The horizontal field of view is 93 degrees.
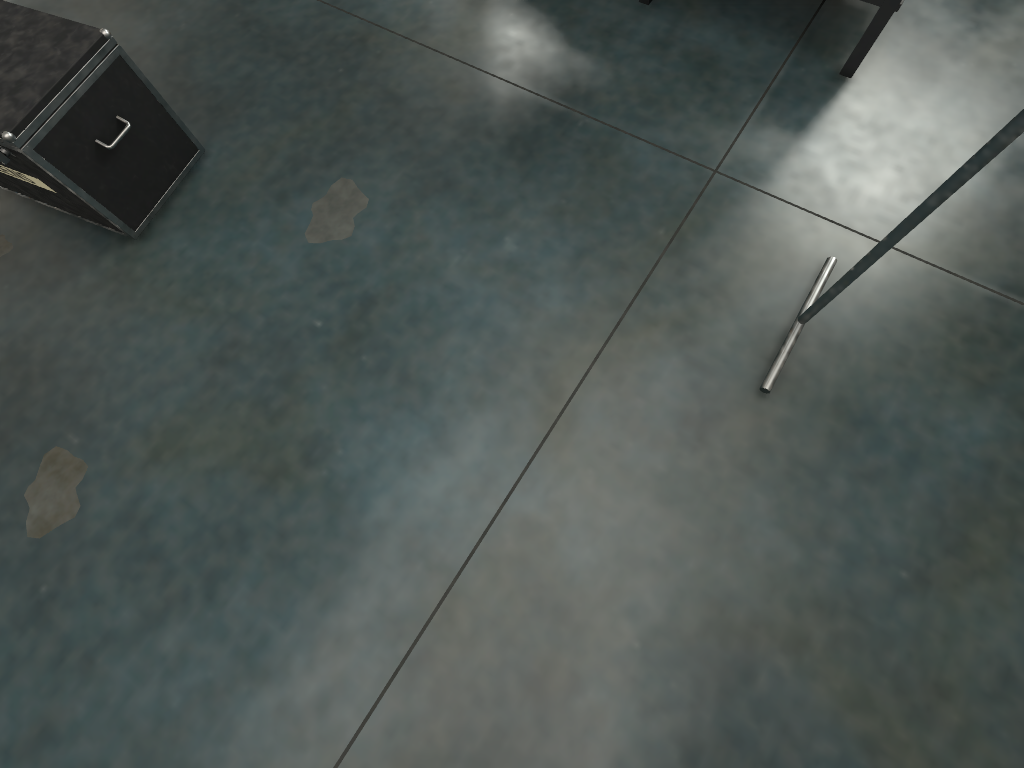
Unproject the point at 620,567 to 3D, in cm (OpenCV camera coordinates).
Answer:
(27.9, 47.1, 125.2)

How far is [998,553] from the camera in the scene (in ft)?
3.993

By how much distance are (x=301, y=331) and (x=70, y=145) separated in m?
0.818

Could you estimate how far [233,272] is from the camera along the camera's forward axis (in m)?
1.619

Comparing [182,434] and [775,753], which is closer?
[775,753]

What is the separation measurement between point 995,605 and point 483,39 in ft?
7.892

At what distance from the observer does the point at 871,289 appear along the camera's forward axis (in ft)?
4.841

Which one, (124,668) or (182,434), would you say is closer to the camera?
(124,668)

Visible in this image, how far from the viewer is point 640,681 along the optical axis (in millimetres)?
1166

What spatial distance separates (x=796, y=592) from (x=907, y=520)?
354 millimetres

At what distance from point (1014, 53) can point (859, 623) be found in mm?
2097

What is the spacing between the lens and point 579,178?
1672 mm

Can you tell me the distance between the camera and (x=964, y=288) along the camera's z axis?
4.792ft

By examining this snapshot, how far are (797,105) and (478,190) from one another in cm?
117.3

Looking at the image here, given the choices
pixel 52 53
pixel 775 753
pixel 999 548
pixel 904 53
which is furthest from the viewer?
pixel 904 53

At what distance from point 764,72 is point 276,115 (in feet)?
5.980

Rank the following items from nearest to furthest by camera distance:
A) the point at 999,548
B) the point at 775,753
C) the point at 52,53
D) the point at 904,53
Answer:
the point at 775,753 → the point at 999,548 → the point at 52,53 → the point at 904,53

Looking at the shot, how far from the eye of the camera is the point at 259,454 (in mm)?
1404

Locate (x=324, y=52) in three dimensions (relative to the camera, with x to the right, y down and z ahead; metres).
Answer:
(-0.749, -1.323, 1.947)

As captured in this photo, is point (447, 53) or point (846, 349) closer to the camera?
point (846, 349)

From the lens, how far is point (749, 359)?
55.97 inches

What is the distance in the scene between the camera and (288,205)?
1700 mm

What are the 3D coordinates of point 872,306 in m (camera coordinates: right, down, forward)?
(1.077, -0.231, 1.457)
